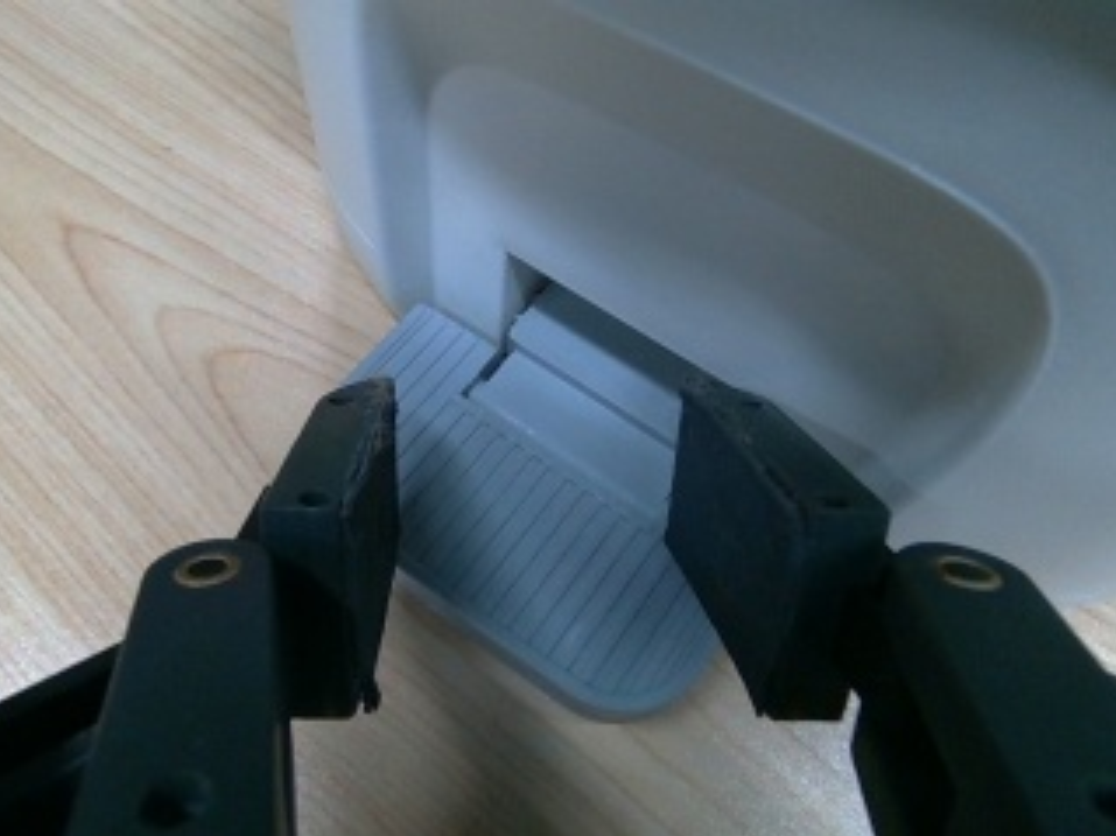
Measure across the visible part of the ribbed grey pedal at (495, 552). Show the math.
Actual size ≈ 2.6 cm
Opposite edges: (440, 608), (579, 470)
Size in pixels = √((579 − 440)² + (608 − 470)²) = 196 px
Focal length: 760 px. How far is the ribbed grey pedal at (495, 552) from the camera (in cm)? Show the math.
Distance from the camera = focal length × actual size ÷ size in pixels = 760 × 2.6 ÷ 196 = 10.1 cm
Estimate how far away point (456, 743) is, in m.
0.104
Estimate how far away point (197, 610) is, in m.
0.062
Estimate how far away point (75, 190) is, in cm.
15.4
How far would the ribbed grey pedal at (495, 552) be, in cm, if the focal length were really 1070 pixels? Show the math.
Distance from the camera = focal length × actual size ÷ size in pixels = 1070 × 2.6 ÷ 196 = 14.2 cm
